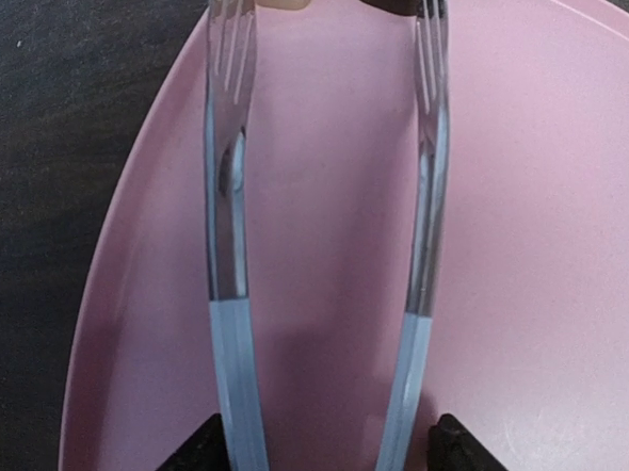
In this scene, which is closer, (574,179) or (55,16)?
(574,179)

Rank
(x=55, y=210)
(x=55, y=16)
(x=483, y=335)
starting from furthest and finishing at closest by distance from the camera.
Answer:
1. (x=55, y=16)
2. (x=55, y=210)
3. (x=483, y=335)

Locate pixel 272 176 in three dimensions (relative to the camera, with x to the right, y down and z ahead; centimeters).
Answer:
(-1.3, -1.8, 11.0)

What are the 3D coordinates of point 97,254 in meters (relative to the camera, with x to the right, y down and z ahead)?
(-0.067, 0.005, 0.096)

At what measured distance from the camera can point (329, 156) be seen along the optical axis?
4.33 inches

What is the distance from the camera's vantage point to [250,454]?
84mm

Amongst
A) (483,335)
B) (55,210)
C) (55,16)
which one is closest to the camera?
(483,335)

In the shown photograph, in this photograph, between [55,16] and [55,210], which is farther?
[55,16]

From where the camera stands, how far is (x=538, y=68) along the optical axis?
112 mm

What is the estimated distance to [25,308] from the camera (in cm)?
11.0

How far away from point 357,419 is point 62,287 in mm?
113

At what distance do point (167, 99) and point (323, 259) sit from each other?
0.074m

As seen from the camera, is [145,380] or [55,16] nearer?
[145,380]

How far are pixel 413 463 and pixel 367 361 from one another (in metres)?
0.036

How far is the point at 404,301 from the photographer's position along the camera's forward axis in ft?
0.326

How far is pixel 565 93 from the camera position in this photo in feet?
0.360

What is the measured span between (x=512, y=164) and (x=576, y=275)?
0.043 meters

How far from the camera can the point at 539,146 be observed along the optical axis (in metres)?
0.106

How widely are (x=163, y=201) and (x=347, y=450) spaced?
0.317 ft

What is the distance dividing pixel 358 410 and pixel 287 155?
3.16 inches

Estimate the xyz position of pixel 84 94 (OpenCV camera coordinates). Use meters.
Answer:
(-0.101, -0.062, 0.128)

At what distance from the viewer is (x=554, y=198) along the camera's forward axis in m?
0.102

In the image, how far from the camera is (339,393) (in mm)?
95
